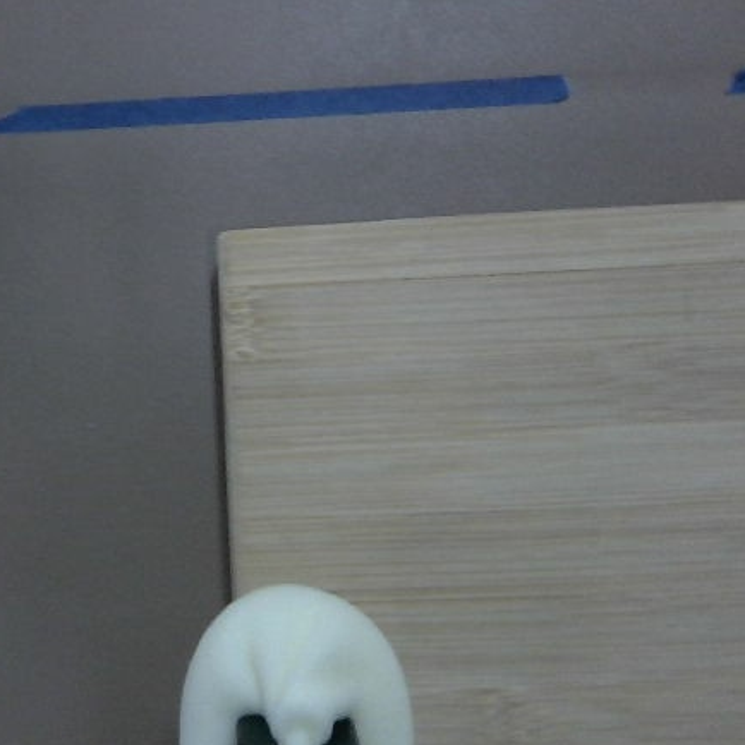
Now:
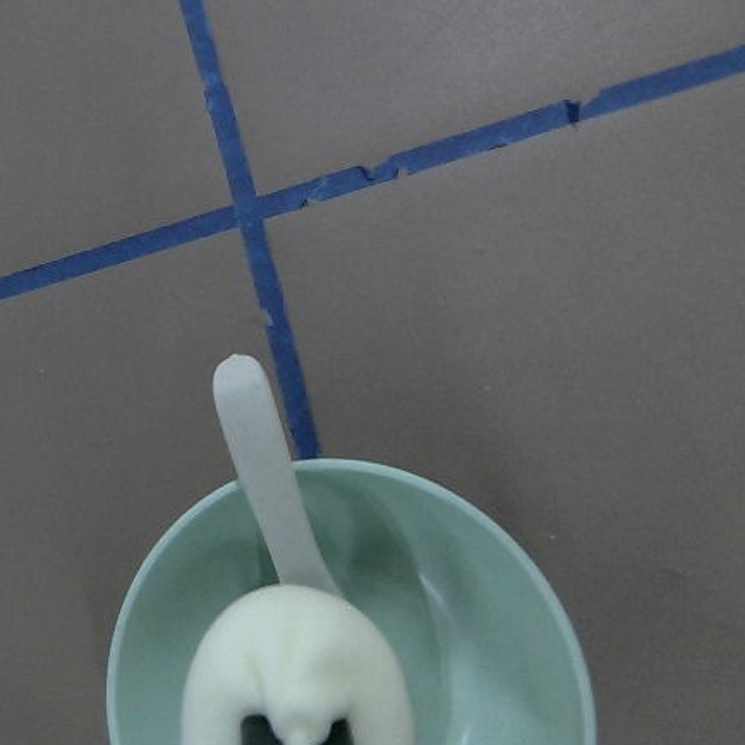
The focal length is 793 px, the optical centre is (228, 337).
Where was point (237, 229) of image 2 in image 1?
out of view
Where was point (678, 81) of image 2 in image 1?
[93, 118]
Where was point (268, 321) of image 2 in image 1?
out of view
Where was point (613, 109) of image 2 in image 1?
[23, 130]
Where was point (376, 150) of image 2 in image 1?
out of view
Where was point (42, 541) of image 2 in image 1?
out of view
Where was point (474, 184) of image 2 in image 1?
out of view
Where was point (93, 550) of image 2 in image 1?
out of view
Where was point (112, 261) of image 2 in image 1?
out of view
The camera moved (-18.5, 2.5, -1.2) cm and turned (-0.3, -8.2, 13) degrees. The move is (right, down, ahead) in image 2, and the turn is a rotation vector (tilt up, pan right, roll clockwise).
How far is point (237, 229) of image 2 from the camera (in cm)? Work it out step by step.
Same point in image 1: out of view, so can't triangulate
Depth ≈ 31.6 cm
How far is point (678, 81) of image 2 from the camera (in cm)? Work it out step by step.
Same point in image 1: (93, 118)
Lens distortion: small
Corrected for the turn = (93, 118) rotated by (0.3, 8.2, -13) degrees = (161, 140)
Disparity in x = 161 - 678 = -517 px
Pixels from centre = 161 - 228 = -67 px
Depth = (focal length · move right - pixels from centre · move ahead) / disparity = (793 · (-18.5) - (-67) · (-1.2)) / (-517) = (-14670.5 - 80.4) / (-517) = -14750.9 / (-517) = 28.5 cm
